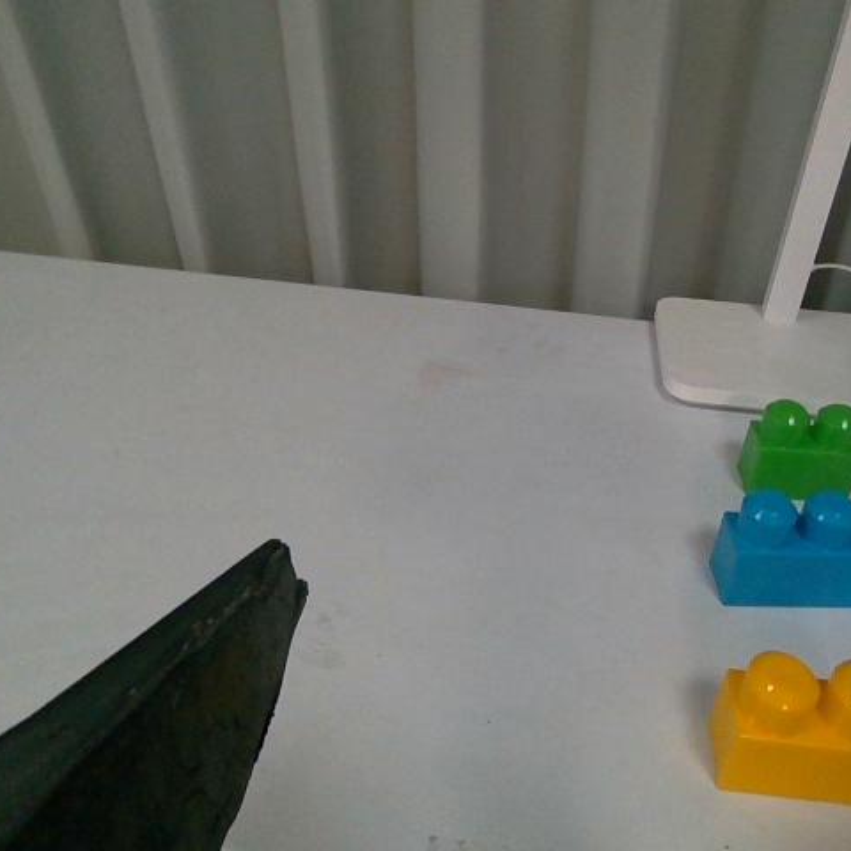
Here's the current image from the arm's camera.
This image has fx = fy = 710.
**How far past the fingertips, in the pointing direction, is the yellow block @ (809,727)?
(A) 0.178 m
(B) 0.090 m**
(B)

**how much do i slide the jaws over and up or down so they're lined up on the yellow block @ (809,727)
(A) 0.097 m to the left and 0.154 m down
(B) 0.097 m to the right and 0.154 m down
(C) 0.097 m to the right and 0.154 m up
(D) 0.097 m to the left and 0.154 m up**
(B)

